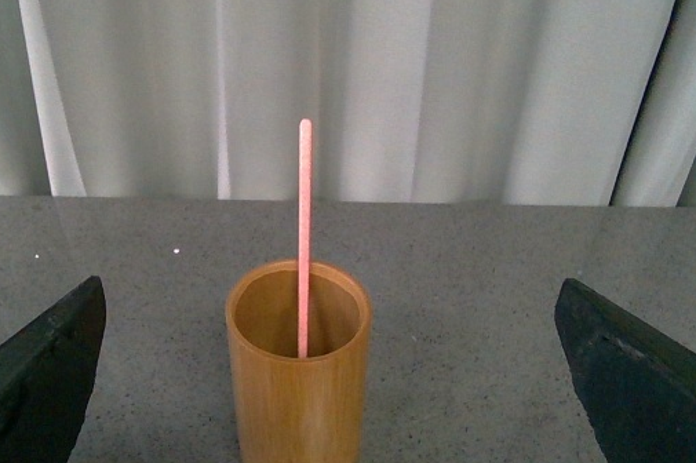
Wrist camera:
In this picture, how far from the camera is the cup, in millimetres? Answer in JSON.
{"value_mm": 297}
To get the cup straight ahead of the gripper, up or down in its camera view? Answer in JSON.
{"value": "down"}
